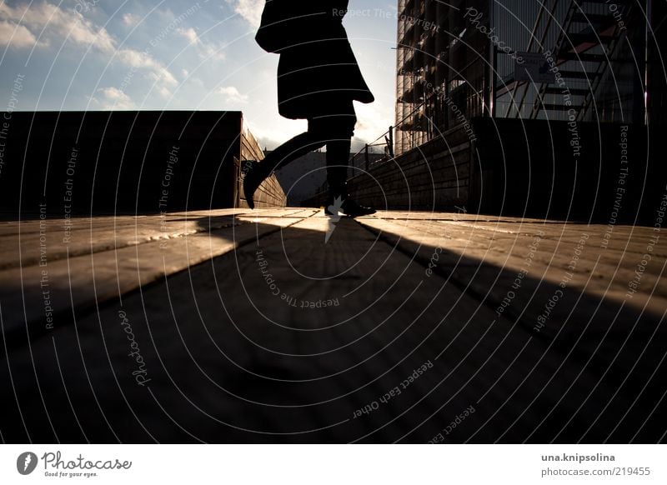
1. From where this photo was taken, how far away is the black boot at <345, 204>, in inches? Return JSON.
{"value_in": 84.1}
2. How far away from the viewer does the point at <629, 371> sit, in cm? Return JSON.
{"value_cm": 52.9}
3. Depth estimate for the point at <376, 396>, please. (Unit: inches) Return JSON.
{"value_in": 20.3}
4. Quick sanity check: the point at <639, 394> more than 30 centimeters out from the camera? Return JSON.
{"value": true}
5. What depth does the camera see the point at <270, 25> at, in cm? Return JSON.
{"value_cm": 194.6}
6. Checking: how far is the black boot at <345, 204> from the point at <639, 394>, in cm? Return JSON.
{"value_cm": 169.2}
